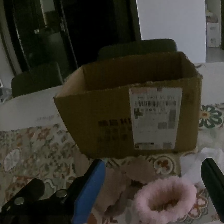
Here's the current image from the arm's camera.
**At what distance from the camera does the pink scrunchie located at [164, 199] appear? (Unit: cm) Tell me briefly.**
Roughly 19.7 centimeters from the viewpoint.

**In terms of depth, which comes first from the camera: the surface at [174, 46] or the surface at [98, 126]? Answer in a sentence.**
It looks like the surface at [98, 126] is nearer.

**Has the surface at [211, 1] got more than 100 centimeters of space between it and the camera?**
yes

